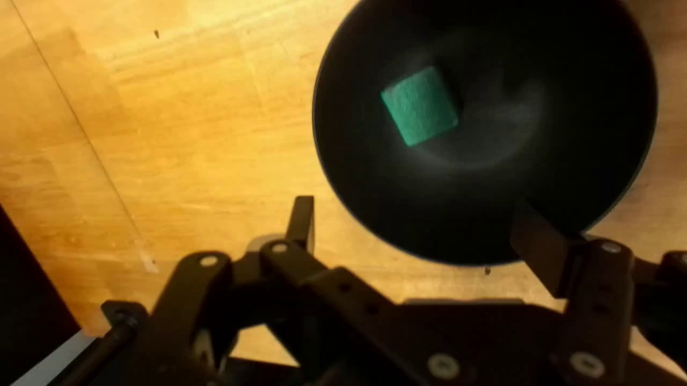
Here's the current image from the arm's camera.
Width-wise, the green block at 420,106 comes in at 4.4 cm.
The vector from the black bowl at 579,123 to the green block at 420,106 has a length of 9.5 cm.
